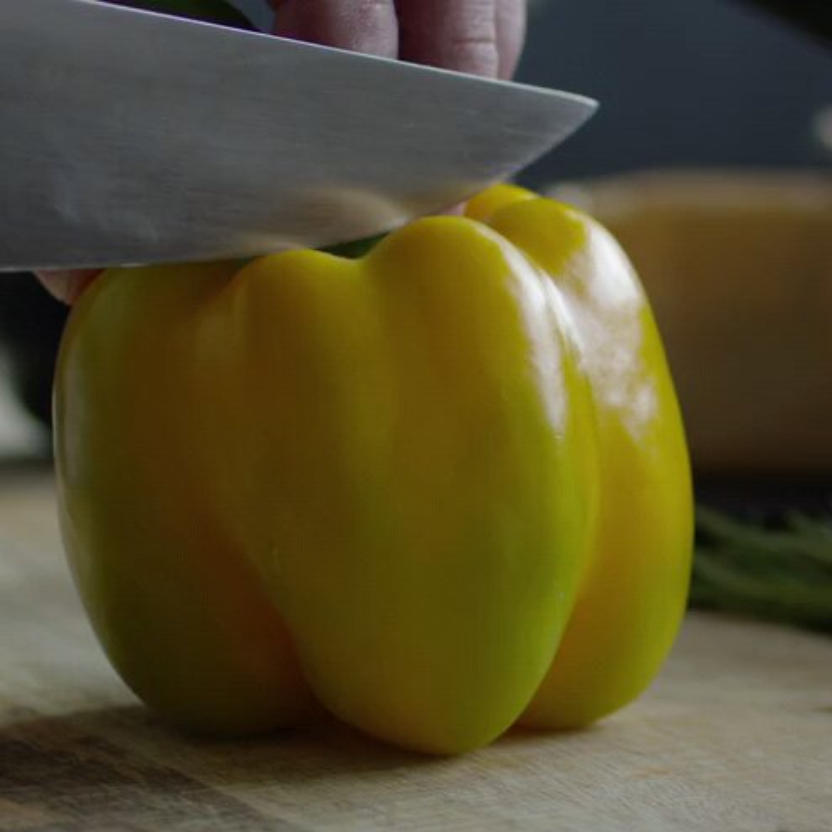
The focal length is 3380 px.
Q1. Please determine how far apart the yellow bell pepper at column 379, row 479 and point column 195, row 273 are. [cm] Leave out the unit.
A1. 4.8

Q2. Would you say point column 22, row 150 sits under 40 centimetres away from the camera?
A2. Nope.

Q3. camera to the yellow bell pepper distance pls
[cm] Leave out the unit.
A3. 51.6

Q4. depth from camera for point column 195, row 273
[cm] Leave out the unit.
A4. 53.1

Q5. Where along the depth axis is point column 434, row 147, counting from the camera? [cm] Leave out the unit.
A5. 52.1

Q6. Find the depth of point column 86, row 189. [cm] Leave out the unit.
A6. 50.6

